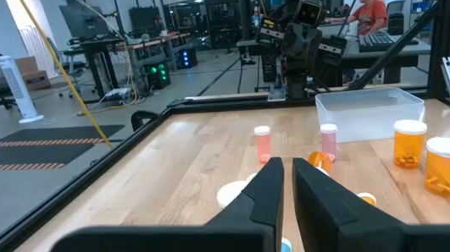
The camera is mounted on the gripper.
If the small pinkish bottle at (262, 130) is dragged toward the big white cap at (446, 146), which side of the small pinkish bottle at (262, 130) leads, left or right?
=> right
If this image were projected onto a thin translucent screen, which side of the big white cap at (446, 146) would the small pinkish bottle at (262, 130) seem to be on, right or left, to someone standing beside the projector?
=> left
